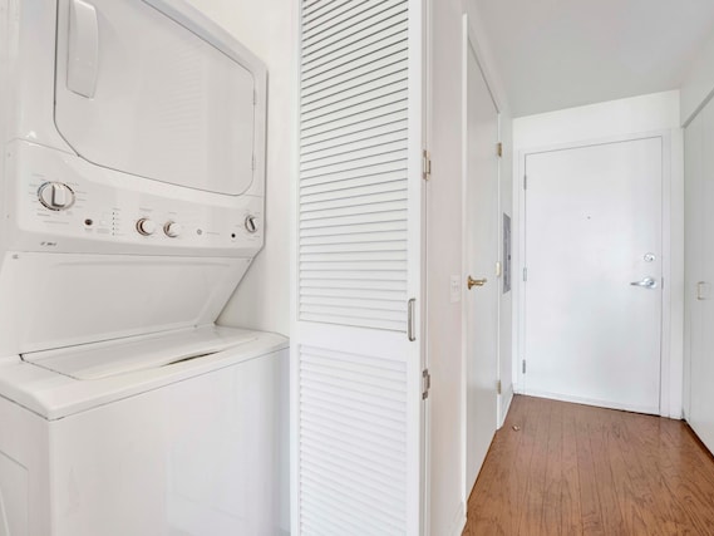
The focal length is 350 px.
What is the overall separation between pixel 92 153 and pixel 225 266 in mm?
547

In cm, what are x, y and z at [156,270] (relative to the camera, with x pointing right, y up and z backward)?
(-62, -1, -113)

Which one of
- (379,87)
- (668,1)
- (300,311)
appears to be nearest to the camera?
(379,87)

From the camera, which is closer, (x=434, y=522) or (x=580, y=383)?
(x=434, y=522)

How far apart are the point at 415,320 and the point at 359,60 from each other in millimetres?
770

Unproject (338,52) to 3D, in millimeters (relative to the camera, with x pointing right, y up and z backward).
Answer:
(-56, 661, -1088)

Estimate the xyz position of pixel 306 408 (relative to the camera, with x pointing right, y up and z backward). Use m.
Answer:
(-0.16, -0.46, -1.17)

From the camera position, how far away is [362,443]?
1.05 metres

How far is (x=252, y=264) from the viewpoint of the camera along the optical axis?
1.46 meters

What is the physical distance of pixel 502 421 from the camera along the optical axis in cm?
251

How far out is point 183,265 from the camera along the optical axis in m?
1.19

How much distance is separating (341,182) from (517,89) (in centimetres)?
219

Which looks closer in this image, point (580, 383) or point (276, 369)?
point (276, 369)

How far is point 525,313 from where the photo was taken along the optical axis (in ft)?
9.93

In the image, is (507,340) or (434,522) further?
(507,340)

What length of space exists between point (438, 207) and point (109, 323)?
110cm

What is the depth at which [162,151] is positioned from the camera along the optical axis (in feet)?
3.50

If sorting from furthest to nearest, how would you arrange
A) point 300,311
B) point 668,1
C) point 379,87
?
point 668,1 > point 300,311 > point 379,87

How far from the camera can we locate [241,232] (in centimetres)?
132

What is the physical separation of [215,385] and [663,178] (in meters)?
3.23

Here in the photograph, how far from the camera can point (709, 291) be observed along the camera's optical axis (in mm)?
1997

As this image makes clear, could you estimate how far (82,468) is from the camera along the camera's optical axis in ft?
2.47

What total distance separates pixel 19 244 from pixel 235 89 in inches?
32.2
